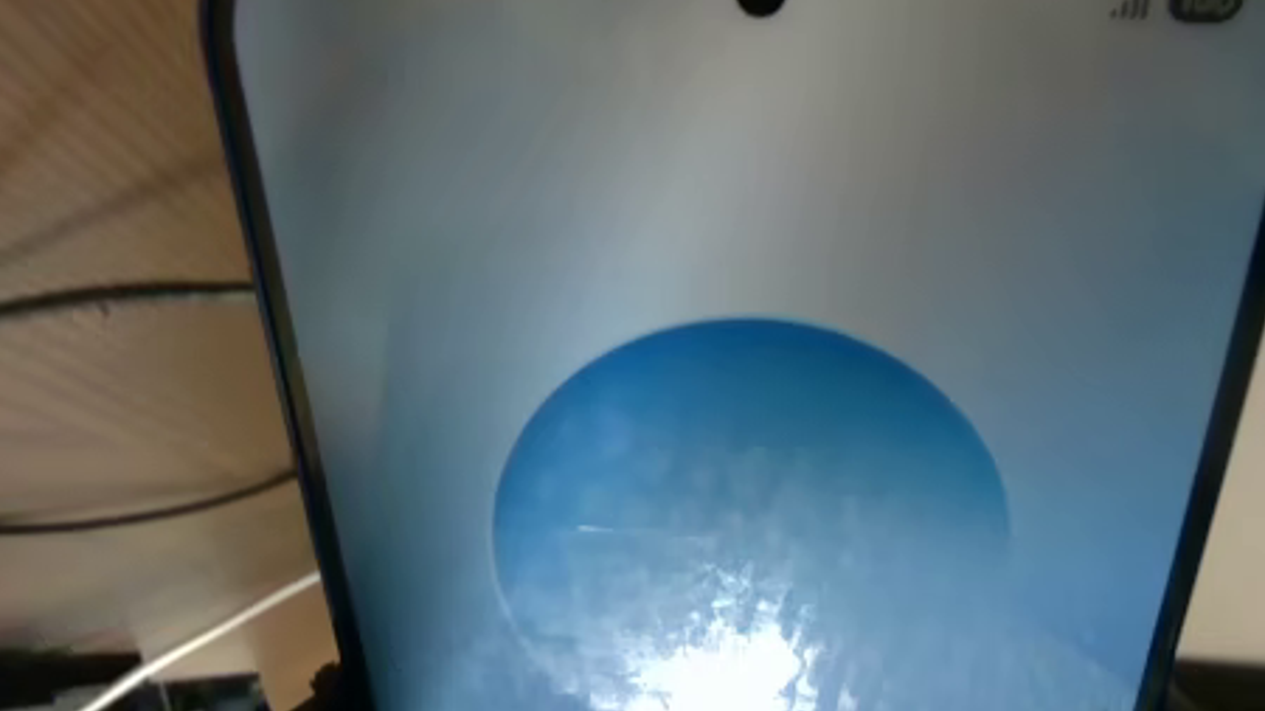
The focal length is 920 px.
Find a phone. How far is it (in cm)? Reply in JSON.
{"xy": [768, 203], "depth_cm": 6.8}
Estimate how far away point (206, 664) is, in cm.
79.0
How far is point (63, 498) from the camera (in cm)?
35.3
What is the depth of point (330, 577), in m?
0.081
